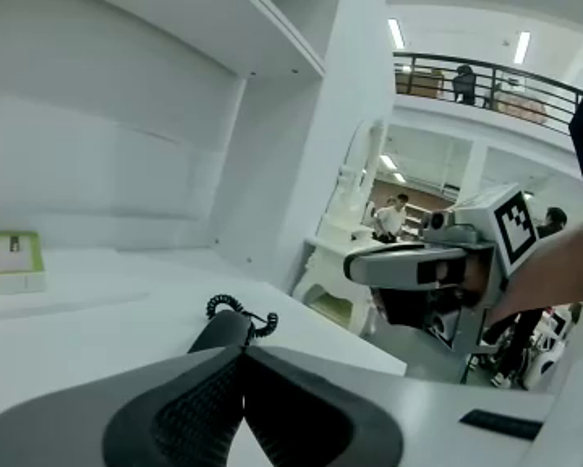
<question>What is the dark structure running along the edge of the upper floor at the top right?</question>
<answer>It is a railing with horizontal bars.</answer>
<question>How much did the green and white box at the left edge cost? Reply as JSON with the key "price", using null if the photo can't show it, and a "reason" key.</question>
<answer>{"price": null, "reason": "The photo does not show what the box cost."}</answer>
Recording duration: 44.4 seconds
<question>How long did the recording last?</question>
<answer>The recording lasted 44.4 seconds.</answer>
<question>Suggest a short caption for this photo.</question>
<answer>Robot grippers at a white desk</answer>
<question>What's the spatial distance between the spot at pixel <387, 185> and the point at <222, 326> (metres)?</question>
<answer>4.68</answer>
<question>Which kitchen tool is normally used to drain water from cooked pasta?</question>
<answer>A colander</answer>
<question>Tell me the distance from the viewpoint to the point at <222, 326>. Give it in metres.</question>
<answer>0.26</answer>
